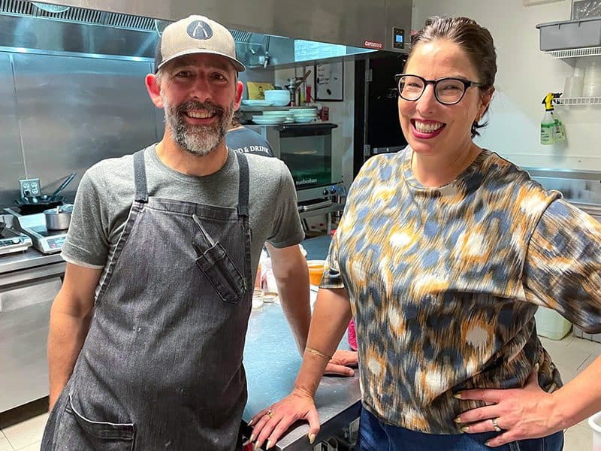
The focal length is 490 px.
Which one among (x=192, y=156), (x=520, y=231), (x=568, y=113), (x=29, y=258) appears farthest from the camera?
(x=568, y=113)

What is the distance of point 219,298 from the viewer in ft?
3.19

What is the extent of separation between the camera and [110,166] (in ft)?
3.32

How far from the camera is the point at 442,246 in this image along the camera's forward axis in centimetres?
92

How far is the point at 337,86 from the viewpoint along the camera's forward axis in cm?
443

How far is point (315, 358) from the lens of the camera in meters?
1.14

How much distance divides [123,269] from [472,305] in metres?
0.66

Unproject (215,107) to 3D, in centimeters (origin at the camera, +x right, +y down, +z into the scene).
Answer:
(-17, -24, 101)

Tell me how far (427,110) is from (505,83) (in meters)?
3.44

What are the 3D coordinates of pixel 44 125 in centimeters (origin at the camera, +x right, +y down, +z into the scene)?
(-144, -56, 277)

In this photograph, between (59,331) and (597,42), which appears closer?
(59,331)

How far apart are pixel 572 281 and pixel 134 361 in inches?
31.2

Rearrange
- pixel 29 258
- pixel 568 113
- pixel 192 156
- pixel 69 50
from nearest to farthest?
pixel 192 156 → pixel 29 258 → pixel 69 50 → pixel 568 113

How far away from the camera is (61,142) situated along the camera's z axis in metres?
2.84

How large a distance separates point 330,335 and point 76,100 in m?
2.42

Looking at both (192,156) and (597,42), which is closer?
(192,156)

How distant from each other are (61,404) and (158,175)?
0.51 metres

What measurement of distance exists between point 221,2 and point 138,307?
1520mm

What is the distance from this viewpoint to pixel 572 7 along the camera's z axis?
3.46 m

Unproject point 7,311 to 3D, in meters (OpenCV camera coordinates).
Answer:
(-1.33, 0.39, 2.25)

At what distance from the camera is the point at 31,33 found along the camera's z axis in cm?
257

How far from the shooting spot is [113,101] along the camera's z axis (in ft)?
9.95

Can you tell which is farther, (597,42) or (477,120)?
(597,42)
